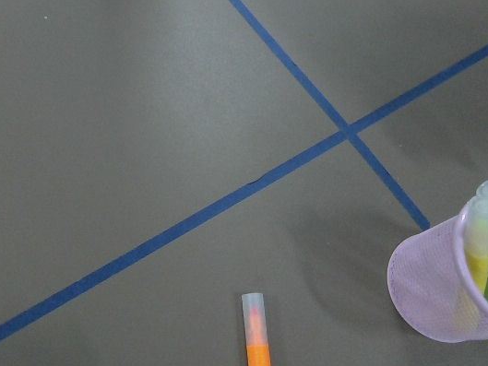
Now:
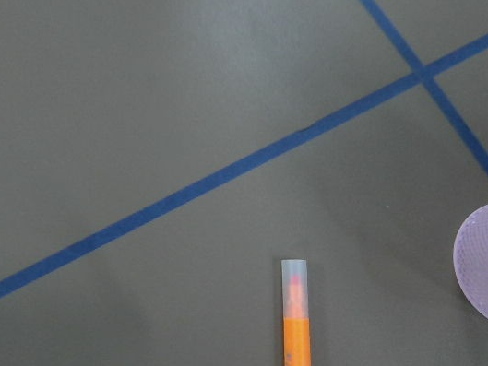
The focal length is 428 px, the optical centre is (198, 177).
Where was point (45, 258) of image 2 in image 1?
[30, 308]
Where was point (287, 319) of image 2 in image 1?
[249, 347]
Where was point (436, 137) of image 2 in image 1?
[364, 183]
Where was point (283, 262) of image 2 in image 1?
[243, 296]
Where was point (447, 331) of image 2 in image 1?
[388, 348]
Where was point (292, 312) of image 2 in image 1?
[253, 340]
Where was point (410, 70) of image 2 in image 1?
[338, 129]
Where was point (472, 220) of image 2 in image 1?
[400, 250]
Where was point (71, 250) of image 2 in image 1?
[53, 299]
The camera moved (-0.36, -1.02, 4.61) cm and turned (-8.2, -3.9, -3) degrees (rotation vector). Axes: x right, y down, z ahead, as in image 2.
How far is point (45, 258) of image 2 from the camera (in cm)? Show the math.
Match in image 1: (30, 308)
Lens distortion: small
Without the rotation = (30, 308) rotated by (8.2, 3.9, 3) degrees = (63, 233)
Disparity in y = 233 - 258 = -25 px
Pixels from centre = 233 - 177 = 56 px
Depth = (focal length * move down - pixels from centre * move ahead) / disparity = (428 * (-1.02) - 56 * 4.61) / (-25) = (-436.56 - 258.16) / (-25) = -694.72 / (-25) = 27.8 cm
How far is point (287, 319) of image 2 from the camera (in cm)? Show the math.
Match in image 1: (249, 347)
Lens distortion: small
Without the rotation = (249, 347) rotated by (8.2, 3.9, 3) degrees = (269, 284)
Disparity in y = 284 - 319 = -35 px
Pixels from centre = 284 - 177 = 107 px
Depth = (focal length * move down - pixels from centre * move ahead) / disparity = (428 * (-1.02) - 107 * 4.61) / (-35) = (-436.56 - 493.27) / (-35) = -929.83 / (-35) = 26.6 cm
